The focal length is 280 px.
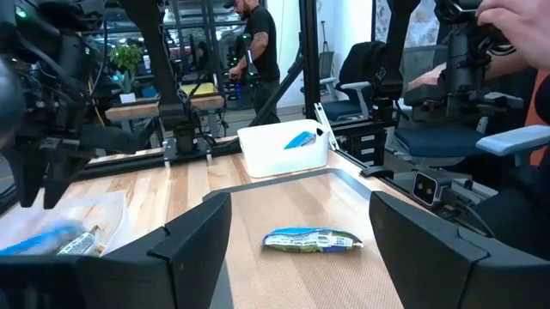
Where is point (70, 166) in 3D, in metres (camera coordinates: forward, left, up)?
(0.330, 0.247, -0.010)

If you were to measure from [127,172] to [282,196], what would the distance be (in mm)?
431

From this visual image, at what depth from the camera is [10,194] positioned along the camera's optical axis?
60.6 cm

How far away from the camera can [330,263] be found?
33.9 cm

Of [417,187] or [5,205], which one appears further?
[5,205]

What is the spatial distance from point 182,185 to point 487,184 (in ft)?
6.031

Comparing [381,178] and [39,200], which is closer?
[381,178]

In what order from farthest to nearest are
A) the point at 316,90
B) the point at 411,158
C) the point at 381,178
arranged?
the point at 411,158 > the point at 316,90 > the point at 381,178

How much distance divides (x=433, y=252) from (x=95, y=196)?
667 mm

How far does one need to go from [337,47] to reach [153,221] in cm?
349.9

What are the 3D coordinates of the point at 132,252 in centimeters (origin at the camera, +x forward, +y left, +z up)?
(6.1, 3.2, -2.1)

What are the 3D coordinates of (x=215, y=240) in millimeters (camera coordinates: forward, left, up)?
(86, 19, -26)

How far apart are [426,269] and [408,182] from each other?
18.35 inches

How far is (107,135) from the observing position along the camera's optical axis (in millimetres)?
314

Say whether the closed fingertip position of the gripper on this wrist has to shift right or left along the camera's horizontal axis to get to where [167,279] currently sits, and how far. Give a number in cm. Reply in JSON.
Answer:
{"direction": "left", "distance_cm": 3.3}

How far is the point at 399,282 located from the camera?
0.086 meters

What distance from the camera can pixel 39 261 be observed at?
34 mm

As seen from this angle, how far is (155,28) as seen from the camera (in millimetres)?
576

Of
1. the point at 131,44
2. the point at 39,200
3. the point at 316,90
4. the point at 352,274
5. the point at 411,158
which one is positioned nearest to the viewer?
the point at 352,274

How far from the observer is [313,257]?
350mm

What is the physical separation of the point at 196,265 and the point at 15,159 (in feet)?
1.183

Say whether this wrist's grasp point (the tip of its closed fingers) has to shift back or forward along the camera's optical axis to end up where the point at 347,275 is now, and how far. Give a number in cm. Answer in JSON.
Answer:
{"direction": "forward", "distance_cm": 20.8}

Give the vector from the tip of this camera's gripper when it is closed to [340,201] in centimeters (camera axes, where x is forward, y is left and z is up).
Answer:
(36.5, -9.8, -5.5)

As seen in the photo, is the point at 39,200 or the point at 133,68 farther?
the point at 133,68

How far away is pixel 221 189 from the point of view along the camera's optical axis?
0.563 m

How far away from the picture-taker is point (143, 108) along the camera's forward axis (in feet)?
6.649

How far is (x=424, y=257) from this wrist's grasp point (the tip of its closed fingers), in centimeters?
4.7
